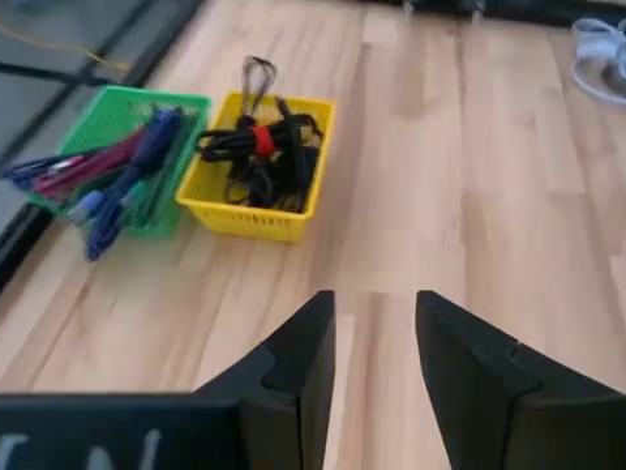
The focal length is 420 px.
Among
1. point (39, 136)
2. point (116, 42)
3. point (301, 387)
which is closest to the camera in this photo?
point (301, 387)

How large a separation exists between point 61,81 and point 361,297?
2195 mm

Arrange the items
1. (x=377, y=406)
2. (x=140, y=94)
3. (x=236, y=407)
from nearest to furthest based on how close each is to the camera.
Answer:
(x=236, y=407) < (x=377, y=406) < (x=140, y=94)

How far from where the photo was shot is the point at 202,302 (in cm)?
35.1

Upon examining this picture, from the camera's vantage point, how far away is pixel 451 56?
61.2 cm

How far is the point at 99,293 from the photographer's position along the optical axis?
0.35 metres

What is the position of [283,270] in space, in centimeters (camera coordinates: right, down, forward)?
(-2.5, 3.1, 36.9)

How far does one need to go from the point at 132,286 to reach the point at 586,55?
669 millimetres

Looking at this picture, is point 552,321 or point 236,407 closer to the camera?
point 236,407

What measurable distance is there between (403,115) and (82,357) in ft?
1.41

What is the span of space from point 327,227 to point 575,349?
0.24m

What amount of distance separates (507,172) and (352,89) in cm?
23.4

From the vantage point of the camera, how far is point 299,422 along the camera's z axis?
61 millimetres

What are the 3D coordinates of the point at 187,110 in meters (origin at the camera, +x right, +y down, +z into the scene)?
(-0.123, -0.123, 0.426)

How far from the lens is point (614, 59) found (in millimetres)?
559

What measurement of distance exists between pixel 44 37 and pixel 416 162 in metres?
2.49

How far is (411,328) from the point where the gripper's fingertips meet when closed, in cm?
24.9

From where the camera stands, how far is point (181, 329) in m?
0.34

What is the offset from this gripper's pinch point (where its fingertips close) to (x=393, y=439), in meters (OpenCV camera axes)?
(0.040, 0.125, 0.186)

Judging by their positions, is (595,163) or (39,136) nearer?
(595,163)

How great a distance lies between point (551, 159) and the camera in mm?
456

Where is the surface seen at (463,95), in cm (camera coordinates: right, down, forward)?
(20.4, -18.7, 55.8)

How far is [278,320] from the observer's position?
344mm

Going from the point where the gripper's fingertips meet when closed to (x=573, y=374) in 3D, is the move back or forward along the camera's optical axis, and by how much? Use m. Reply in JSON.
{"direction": "back", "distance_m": 0.047}

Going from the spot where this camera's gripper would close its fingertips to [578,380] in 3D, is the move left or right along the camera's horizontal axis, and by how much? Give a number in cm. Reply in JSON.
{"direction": "right", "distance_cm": 2.2}

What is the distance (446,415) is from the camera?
0.274ft

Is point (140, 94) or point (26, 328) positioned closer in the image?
point (26, 328)
